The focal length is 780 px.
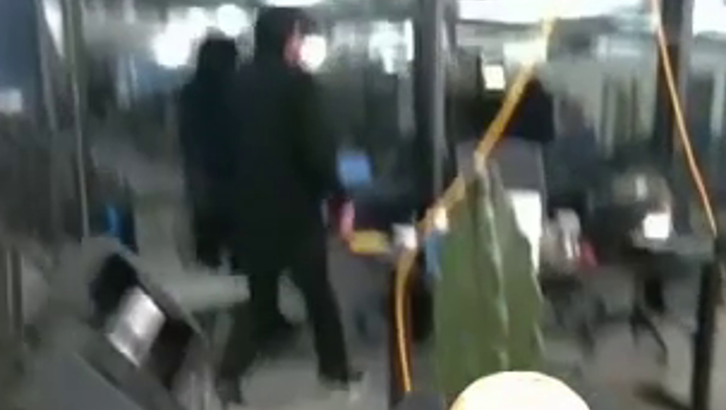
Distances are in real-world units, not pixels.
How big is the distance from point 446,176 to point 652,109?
48.72 inches

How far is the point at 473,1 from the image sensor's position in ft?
12.33

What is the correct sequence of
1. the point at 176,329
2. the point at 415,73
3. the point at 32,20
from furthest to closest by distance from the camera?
1. the point at 415,73
2. the point at 32,20
3. the point at 176,329

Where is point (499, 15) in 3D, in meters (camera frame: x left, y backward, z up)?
(-0.670, -3.810, 0.909)

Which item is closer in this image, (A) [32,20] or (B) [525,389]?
(B) [525,389]

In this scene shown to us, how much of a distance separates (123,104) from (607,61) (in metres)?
2.37

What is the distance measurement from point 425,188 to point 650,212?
125.2cm

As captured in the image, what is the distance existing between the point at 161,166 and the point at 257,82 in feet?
1.85

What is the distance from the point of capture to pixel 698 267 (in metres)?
2.74

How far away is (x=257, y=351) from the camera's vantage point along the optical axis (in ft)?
11.89

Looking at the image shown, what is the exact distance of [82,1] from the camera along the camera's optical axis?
3391mm

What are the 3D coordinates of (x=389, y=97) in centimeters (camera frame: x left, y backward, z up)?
(-13.6, -378.4, 50.8)

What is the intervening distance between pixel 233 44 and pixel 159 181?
68.4cm

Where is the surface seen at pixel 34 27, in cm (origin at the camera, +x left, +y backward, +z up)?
(40.1, -102.4, 21.5)

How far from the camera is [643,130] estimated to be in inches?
161.93

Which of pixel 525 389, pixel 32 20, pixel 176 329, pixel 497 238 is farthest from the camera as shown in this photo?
pixel 32 20

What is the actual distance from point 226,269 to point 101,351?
3453 millimetres

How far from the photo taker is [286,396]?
348.3 cm

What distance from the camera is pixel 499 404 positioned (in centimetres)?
8.7

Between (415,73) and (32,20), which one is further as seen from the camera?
(415,73)

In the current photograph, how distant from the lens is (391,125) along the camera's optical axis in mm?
3796

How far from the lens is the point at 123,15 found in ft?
11.30
